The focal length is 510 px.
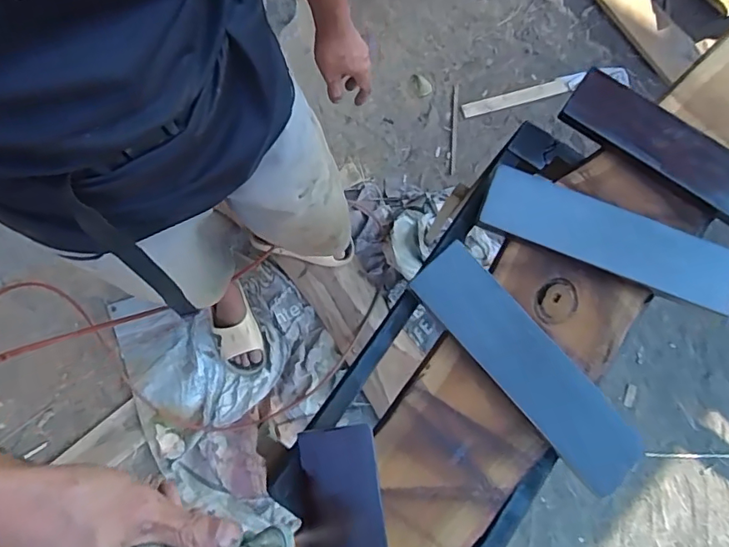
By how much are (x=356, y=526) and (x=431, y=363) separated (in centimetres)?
18.9

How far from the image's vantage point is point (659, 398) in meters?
1.355

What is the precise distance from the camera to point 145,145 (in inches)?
15.52

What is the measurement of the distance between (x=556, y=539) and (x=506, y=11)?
147.5 centimetres

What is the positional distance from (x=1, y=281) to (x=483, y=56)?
145.6 cm

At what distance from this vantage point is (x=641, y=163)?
2.085 ft

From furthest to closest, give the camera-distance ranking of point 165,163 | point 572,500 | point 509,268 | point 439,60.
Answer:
point 439,60, point 572,500, point 509,268, point 165,163

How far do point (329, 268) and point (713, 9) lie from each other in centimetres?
139.7

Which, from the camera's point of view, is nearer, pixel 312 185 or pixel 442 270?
pixel 442 270

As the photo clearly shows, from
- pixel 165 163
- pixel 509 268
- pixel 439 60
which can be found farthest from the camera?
pixel 439 60

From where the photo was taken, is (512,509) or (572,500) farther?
(572,500)

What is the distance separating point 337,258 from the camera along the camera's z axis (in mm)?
1331

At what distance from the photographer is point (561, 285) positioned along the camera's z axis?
61.4cm

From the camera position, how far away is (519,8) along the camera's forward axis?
157.1 cm

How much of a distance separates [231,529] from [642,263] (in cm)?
52.7

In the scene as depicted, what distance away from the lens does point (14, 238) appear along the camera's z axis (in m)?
1.268

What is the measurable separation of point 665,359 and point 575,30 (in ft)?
3.288

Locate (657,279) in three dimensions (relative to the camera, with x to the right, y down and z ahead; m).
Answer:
(0.338, 0.007, 0.598)

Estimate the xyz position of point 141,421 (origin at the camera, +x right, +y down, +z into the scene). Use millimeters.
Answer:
(-545, 359, 1256)

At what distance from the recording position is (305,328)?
52.94 inches

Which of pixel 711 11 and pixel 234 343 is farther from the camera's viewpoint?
pixel 711 11

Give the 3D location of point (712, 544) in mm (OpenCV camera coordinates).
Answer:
(836, 648, 1262)

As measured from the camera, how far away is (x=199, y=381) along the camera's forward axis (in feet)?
4.297
